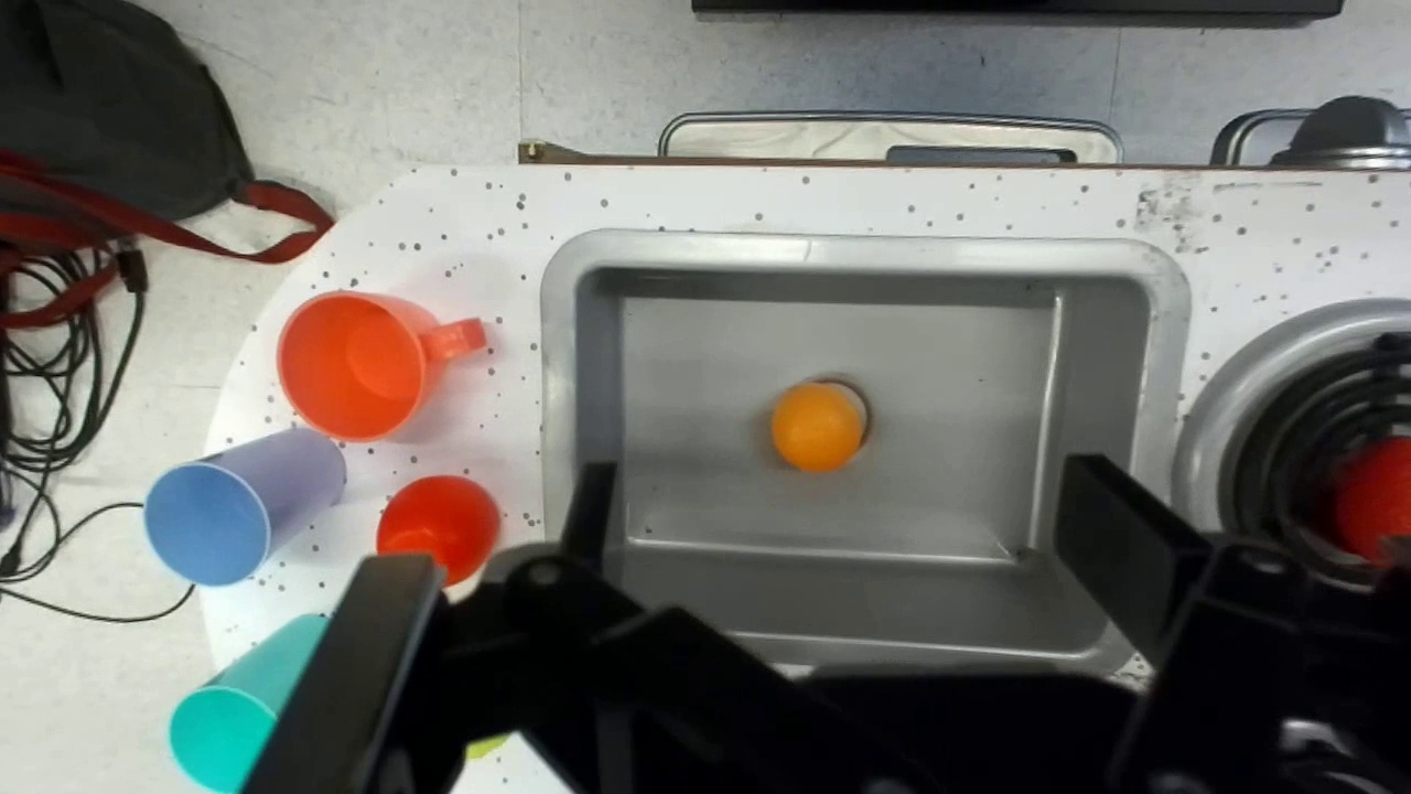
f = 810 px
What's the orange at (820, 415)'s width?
4.2 cm

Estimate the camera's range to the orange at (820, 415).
36.2 cm

